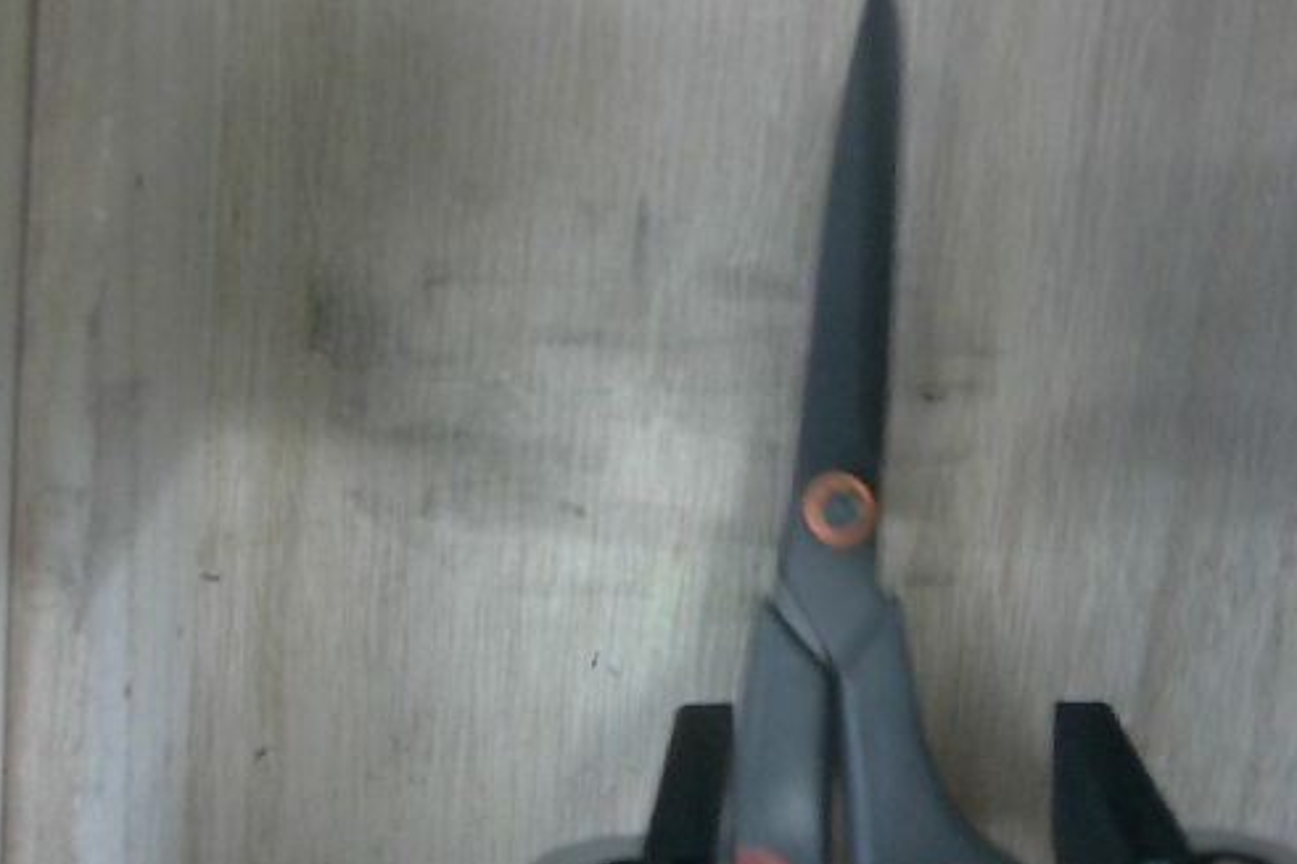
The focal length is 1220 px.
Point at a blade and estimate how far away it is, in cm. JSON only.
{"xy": [846, 387], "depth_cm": 19.4}
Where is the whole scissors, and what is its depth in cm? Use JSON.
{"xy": [828, 651], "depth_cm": 17.5}
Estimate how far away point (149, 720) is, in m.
0.18
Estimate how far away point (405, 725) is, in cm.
20.2
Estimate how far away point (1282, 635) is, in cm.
21.4
